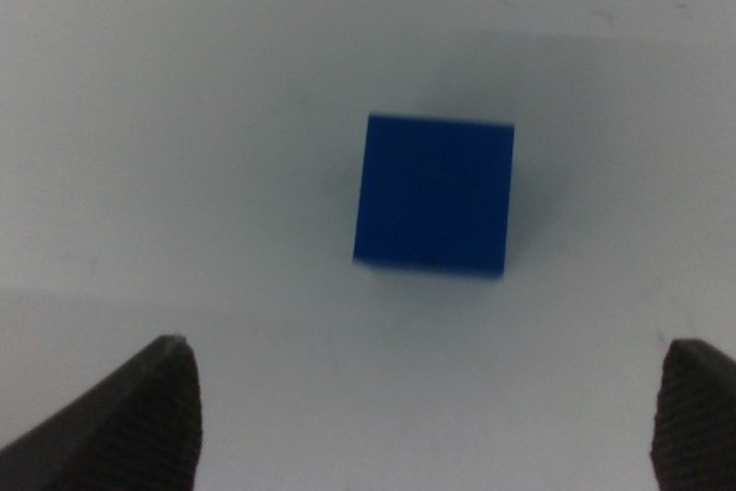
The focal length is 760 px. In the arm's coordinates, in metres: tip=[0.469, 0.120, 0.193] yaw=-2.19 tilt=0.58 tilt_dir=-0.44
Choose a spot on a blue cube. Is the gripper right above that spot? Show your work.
Blue cube: pixel (432, 212)
Where the gripper would land: (459, 368)
Gap right in the picture ≈ -0.006 m
Gap up in the picture ≈ 0.051 m
Picture right, in the arm's axes = (cos(yaw), sin(yaw)) = (cos(-2.19), sin(-2.19)) = (-0.580, -0.814)
Picture up, in the arm's axes = (-sin(yaw), cos(yaw)) = (0.814, -0.580)
Move = gap right × picture right + gap up × picture up = -0.006 × (-0.580, -0.814) + 0.051 × (0.814, -0.580) = (0.045, -0.025) m
New position = tip + move = (0.469, 0.120) + (0.045, -0.025) = (0.514, 0.095) m
Distance to move = √(0.045² + (-0.025)²) = 0.051 m
Lined up (within 0.02 m)? 0.051 ≥ 0.02, so no
